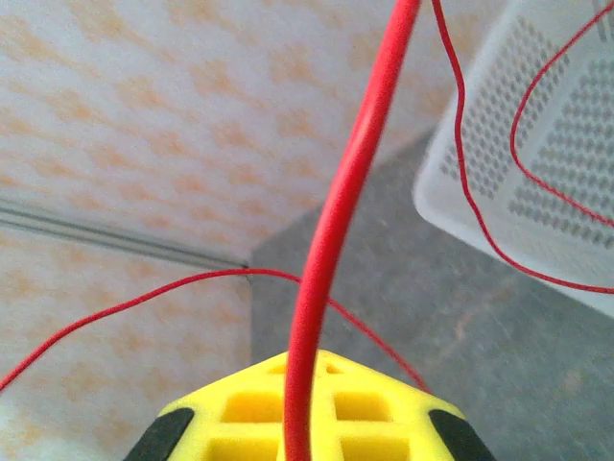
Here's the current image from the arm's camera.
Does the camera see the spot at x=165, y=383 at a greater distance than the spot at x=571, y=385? yes
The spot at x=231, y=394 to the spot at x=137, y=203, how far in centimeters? 66 centimetres
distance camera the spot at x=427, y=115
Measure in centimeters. 52 centimetres
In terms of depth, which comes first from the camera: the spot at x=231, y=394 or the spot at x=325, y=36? the spot at x=231, y=394
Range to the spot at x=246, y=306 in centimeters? 87 centimetres
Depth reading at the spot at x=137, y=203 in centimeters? 66 centimetres
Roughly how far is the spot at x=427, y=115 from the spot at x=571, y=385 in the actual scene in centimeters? 36 centimetres
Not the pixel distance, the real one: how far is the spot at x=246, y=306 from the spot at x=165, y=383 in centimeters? 24 centimetres
